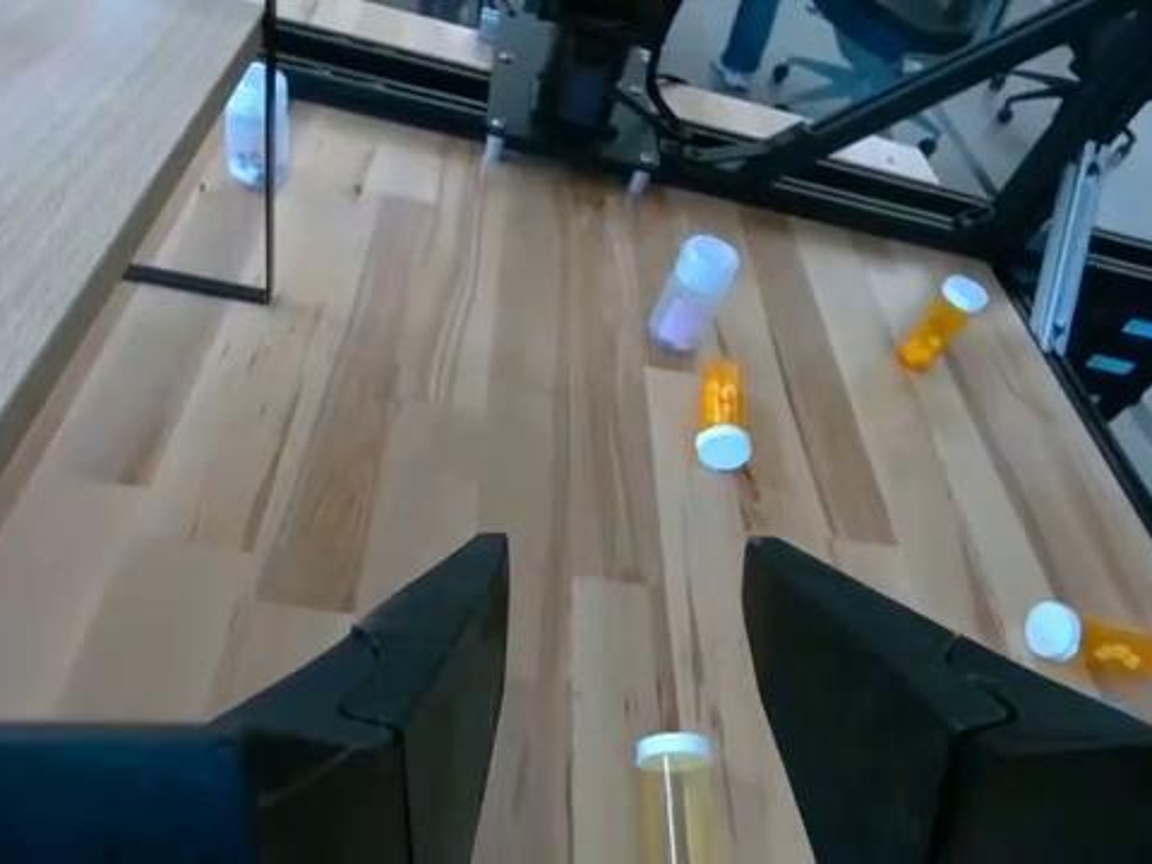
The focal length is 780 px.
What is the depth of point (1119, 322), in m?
0.663
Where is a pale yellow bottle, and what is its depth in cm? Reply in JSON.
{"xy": [668, 814], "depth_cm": 28.3}
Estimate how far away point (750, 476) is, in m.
0.405
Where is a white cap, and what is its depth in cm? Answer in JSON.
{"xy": [1052, 632], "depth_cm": 36.6}
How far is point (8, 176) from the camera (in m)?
0.201
